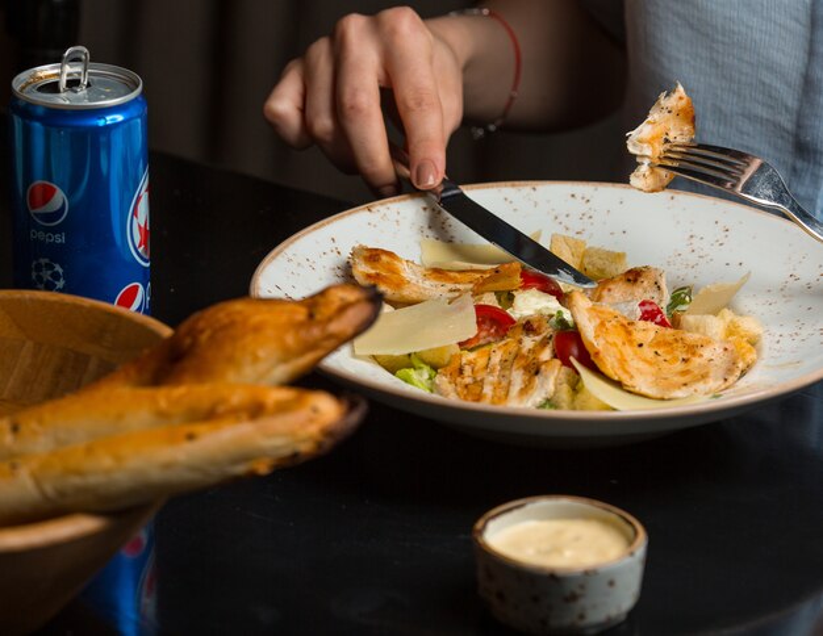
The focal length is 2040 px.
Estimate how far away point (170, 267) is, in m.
1.006
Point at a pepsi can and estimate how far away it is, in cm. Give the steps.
Location: (80, 180)
Endpoints: (70, 49), (91, 296)
Size in pixels = √((91 − 70)² + (296 − 49)²) = 248 px
Physical size ≈ 10.1 cm
Distance from the camera = focal length × physical size ÷ size in pixels = 2040 × 10.1 ÷ 248 = 83.1 cm
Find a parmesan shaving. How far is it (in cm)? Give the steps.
Location: (623, 396)
Endpoints: (580, 377), (704, 401)
Size in pixels = √((704 − 580)² + (401 − 377)²) = 126 px
Physical size ≈ 5.0 cm
Distance from the camera = focal length × physical size ÷ size in pixels = 2040 × 5.0 ÷ 126 = 81.0 cm
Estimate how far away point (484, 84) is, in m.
1.263
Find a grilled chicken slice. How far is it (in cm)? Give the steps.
Location: (654, 354)
Endpoints: (575, 322), (735, 381)
Size in pixels = √((735 − 575)² + (381 − 322)²) = 171 px
Physical size ≈ 6.9 cm
Distance from the camera = focal length × physical size ÷ size in pixels = 2040 × 6.9 ÷ 171 = 82.3 cm
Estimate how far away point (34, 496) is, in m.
0.630
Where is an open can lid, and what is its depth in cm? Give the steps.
Location: (76, 83)
Endpoints: (12, 83), (142, 83)
Size in pixels = 142 − 12 = 130 px
Physical size ≈ 5.3 cm
Distance from the camera = focal length × physical size ÷ size in pixels = 2040 × 5.3 ÷ 130 = 83.2 cm
